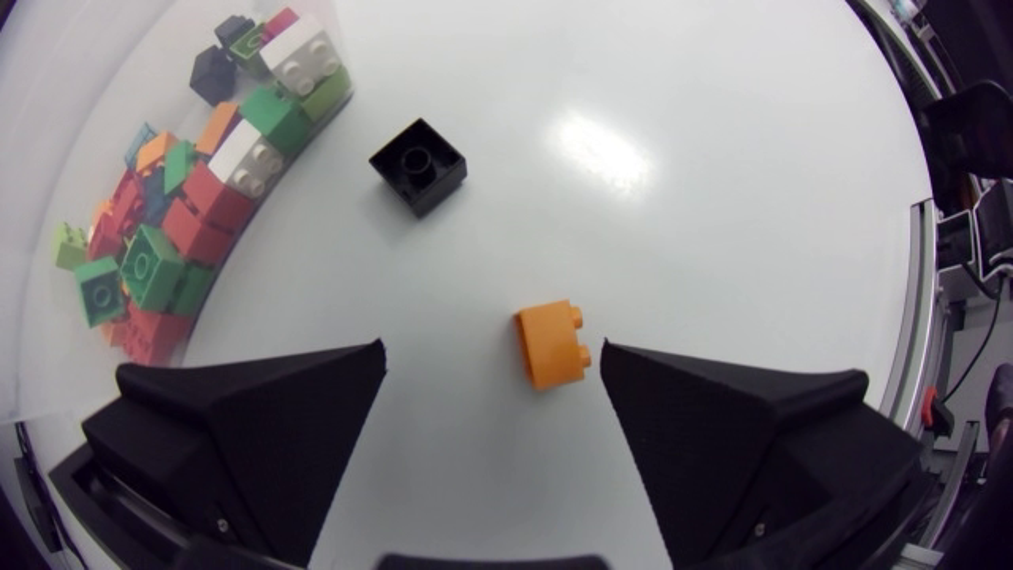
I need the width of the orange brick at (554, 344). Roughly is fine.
2cm

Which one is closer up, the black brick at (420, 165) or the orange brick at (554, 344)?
the orange brick

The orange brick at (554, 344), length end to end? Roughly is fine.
3cm

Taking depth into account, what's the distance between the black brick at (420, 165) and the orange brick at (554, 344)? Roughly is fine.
10cm

